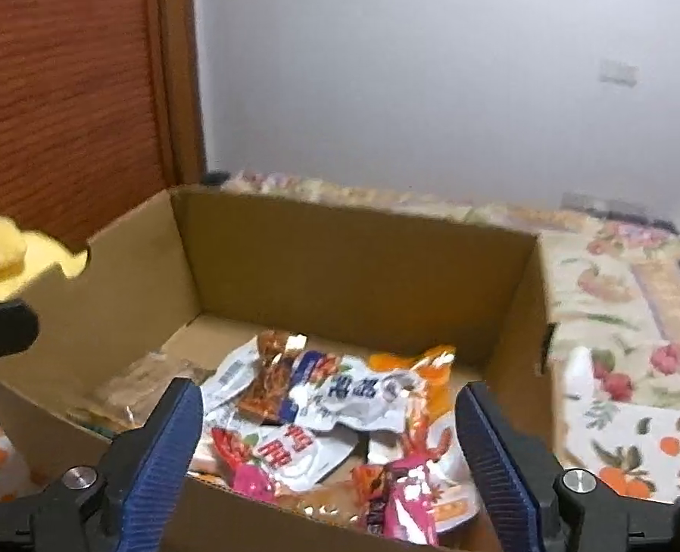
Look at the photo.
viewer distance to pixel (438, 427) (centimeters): 29.0
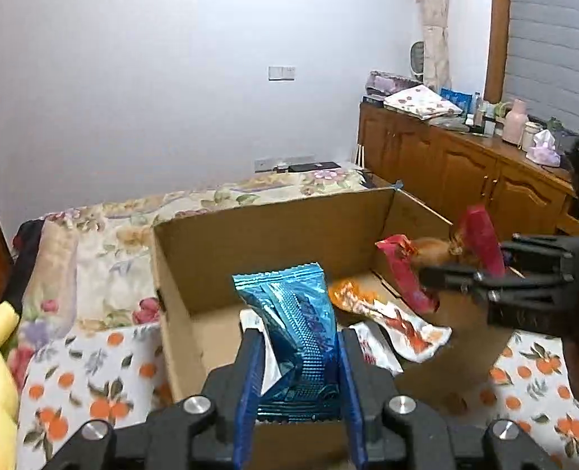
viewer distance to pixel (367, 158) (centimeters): 233.0
